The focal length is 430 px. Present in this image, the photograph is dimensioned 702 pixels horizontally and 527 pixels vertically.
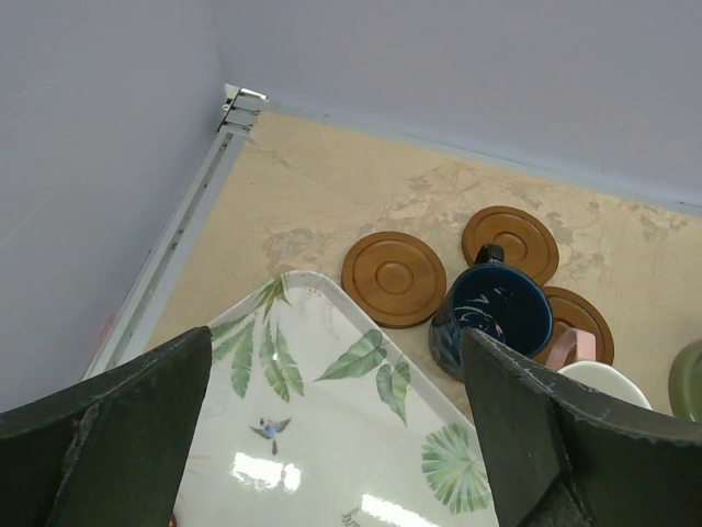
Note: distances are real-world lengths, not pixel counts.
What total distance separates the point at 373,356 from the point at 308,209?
0.184 metres

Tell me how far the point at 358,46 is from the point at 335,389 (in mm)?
385

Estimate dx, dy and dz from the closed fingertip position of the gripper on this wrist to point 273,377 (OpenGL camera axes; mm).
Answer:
(-67, -74, -235)

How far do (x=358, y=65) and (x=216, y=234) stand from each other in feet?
0.875

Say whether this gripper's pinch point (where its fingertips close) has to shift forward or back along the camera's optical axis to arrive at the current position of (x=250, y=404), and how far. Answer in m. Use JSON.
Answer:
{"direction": "forward", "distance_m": 0.221}

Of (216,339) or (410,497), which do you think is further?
(216,339)

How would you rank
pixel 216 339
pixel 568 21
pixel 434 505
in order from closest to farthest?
pixel 434 505
pixel 216 339
pixel 568 21

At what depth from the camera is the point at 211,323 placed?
38.7 centimetres

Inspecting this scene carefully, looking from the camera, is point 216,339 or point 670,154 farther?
point 670,154

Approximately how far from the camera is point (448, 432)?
37.7 cm

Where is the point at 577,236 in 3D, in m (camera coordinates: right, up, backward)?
(0.263, 0.036, -0.509)

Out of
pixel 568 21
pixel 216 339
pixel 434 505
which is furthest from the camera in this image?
pixel 568 21

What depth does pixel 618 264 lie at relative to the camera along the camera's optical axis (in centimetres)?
49.6

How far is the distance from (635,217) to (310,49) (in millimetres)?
456

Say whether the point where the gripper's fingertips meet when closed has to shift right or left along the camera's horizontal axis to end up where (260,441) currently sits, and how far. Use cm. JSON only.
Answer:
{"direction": "left", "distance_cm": 7.3}

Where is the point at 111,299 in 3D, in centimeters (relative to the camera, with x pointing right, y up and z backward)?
(-24.4, -3.2, -41.9)

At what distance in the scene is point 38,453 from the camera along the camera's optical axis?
67 millimetres

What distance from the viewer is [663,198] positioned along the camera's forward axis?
0.559 m

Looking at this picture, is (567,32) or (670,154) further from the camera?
(670,154)

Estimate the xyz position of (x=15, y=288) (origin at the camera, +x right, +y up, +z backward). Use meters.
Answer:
(-0.249, -0.015, -0.307)

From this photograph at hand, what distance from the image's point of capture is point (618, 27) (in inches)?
16.52

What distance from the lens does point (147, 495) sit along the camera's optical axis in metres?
0.102

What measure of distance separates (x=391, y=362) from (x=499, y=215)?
0.222 meters

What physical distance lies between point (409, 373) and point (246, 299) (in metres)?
0.168

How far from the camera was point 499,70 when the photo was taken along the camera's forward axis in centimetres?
48.5

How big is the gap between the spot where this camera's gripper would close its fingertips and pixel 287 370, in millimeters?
256

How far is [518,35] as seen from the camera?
0.447 meters
